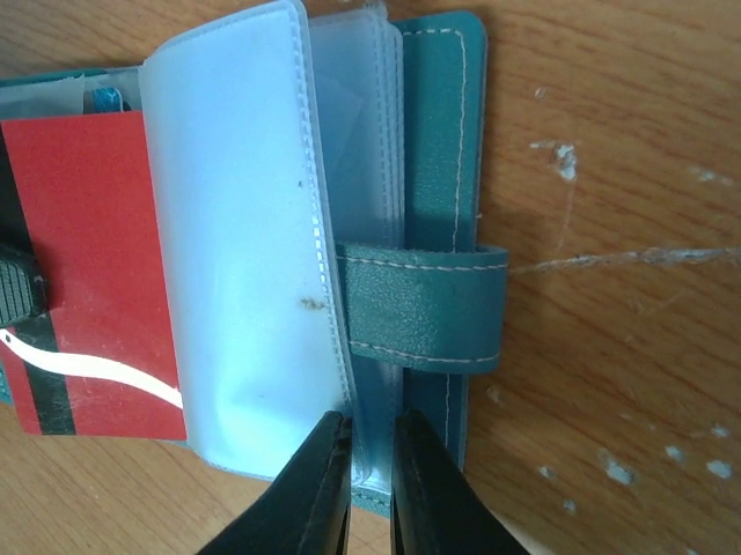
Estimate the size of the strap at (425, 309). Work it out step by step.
Real span: about 2.8 cm
Edges: (345, 307), (501, 311)
Span in the image = sqrt((501 - 345)^2 + (311 - 307)^2) = 156 px
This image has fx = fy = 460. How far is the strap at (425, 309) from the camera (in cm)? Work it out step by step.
Distance from the camera = focal length * real span / span in the image = 460 * 2.8 / 156 = 8.3 cm
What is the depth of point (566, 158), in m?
0.08
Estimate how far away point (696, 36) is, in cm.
6.9
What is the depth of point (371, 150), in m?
0.08
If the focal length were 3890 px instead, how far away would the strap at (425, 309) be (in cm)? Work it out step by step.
Distance from the camera = focal length * real span / span in the image = 3890 * 2.8 / 156 = 69.8 cm
